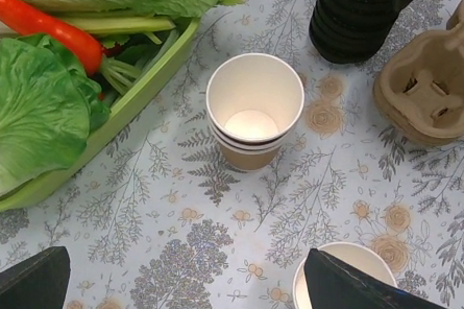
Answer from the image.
If the gripper needs to reach the pulp cup carrier seen at [460, 60], does it go left or right from the camera's viewpoint?
(1) left (2) right
(2)
Moving a pointer rightward across the image, is the pulp cup carrier seen at [460, 60] reached after the lidless tan banded cup seen at [252, 113]?
(1) yes (2) no
(1)
